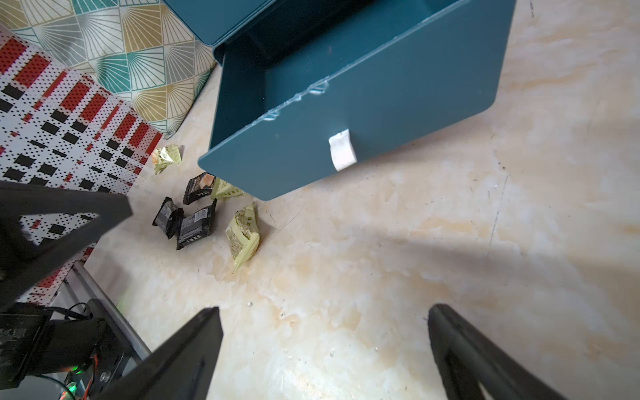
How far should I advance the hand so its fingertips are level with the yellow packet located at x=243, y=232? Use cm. About 16.2 centimetres
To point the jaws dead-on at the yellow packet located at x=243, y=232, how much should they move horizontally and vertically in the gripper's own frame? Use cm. 9.7 centimetres to the left, 6.9 centimetres down
